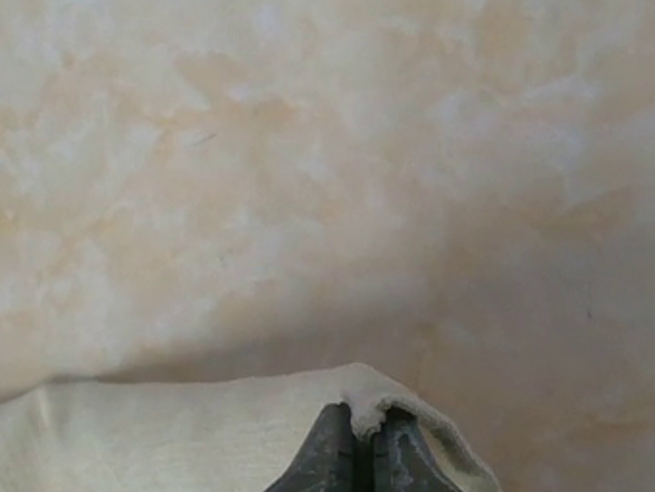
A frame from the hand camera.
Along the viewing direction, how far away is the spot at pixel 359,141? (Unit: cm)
~24.0 cm
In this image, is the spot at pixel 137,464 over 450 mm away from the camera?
no
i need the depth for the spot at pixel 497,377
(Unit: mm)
~218 mm
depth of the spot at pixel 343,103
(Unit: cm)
~24.2 cm
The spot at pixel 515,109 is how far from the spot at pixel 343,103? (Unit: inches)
~2.1 in
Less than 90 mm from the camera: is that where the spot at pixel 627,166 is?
no
